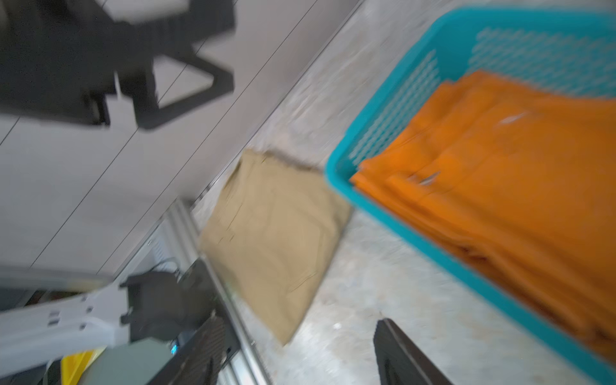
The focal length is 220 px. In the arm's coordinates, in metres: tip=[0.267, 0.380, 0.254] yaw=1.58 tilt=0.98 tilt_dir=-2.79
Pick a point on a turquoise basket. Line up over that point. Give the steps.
Turquoise basket: pixel (552, 50)
Spot straight below the gripper: (384, 311)
Error right in the image ≈ 0.214 m
Error up in the image ≈ 0.232 m
Image right, in the arm's axes = (cos(yaw), sin(yaw)) = (cos(1.58), sin(1.58)) = (-0.009, 1.000)
Image up, in the arm's axes = (-sin(yaw), cos(yaw)) = (-1.000, -0.009)
Move = error right × image right + error up × image up = 0.214 × (-0.009, 1.000) + 0.232 × (-1.000, -0.009) = (-0.234, 0.212) m
New position = tip + move = (0.267, 0.380) + (-0.234, 0.212) = (0.033, 0.592) m
Distance to move = √((-0.234)² + 0.212²) = 0.316 m
Lined up already (within 0.02 m)? 0.316 ≥ 0.02, so no
